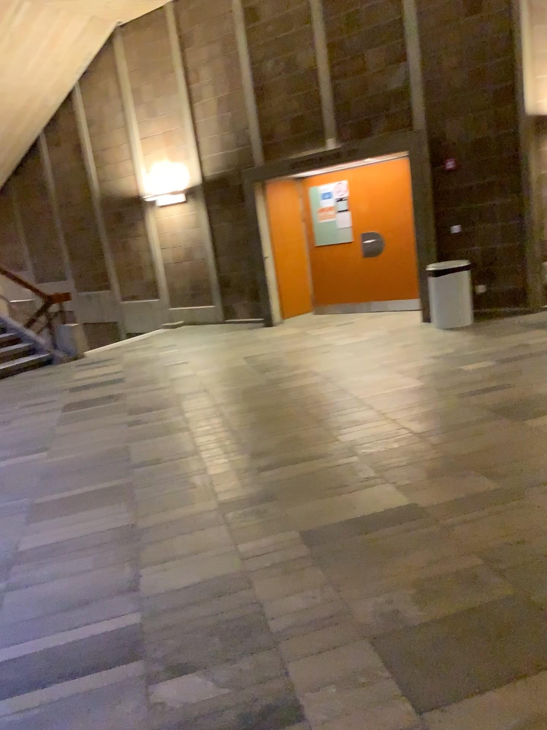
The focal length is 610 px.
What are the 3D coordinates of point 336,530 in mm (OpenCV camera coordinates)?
(299, 809, 2826)

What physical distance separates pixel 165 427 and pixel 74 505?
1224 mm

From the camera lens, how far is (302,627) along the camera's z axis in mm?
2178

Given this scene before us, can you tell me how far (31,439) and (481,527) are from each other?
3681 mm

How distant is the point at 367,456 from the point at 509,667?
1.81 metres

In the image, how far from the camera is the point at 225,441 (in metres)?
4.19

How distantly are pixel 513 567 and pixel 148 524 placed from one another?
5.83 ft

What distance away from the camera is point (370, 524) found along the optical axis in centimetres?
283

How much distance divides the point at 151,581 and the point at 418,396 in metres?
2.63

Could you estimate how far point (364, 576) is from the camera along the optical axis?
243 cm

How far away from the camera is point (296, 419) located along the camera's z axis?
444cm

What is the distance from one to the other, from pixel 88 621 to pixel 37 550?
813 millimetres

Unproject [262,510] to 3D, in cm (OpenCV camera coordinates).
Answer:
(-5, 79, 313)

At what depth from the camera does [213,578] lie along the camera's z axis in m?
2.57

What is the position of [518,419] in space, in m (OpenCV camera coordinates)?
(1.55, 0.39, 3.81)

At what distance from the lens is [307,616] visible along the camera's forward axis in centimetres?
224

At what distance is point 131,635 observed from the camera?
7.45ft

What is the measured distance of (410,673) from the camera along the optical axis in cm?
188
